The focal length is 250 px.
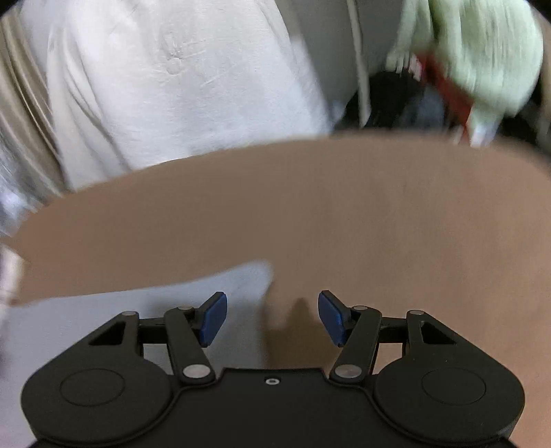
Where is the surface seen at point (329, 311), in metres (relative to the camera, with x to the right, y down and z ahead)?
(0.026, 0.033, 0.113)

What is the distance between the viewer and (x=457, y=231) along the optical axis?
0.610 ft

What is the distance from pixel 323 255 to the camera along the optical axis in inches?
8.00

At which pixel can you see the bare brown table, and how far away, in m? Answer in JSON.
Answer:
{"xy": [378, 213], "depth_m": 0.219}

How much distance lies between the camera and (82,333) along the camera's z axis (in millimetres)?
194

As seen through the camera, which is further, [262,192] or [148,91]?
[148,91]

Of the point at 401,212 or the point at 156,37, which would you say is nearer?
the point at 401,212

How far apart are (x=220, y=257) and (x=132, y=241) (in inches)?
5.16

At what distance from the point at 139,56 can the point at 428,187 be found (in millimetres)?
589

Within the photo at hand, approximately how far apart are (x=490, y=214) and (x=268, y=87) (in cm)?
47.1

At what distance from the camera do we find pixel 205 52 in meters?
0.41

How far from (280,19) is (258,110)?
0.22 meters

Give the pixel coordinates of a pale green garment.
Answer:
(482, 51)

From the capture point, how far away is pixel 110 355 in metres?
0.06

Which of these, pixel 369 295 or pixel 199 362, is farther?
pixel 369 295

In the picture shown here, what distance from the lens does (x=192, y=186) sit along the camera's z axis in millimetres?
315

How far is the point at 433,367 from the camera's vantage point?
51 mm

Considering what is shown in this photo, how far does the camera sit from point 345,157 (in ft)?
0.95

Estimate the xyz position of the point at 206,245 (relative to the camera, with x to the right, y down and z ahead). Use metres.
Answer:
(-0.064, 0.007, 0.239)
